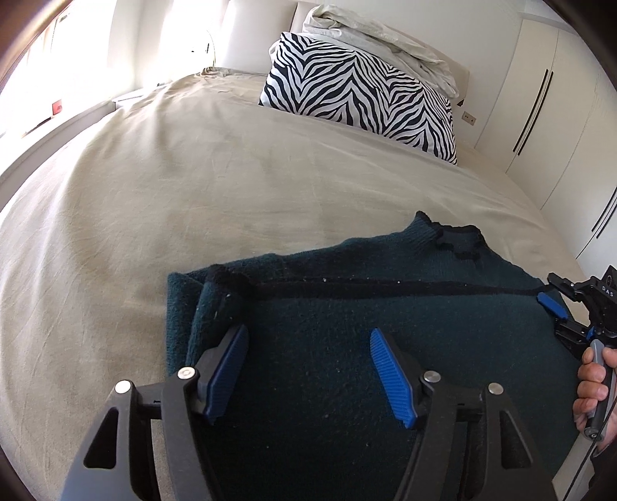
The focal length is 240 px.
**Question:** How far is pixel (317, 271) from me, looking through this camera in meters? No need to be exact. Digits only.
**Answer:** 0.15

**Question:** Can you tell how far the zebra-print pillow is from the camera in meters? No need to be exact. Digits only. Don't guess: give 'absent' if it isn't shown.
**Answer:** 0.47

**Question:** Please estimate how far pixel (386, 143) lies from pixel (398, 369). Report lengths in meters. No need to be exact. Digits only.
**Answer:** 0.49

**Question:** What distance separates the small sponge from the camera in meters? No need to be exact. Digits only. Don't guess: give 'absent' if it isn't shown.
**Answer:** absent

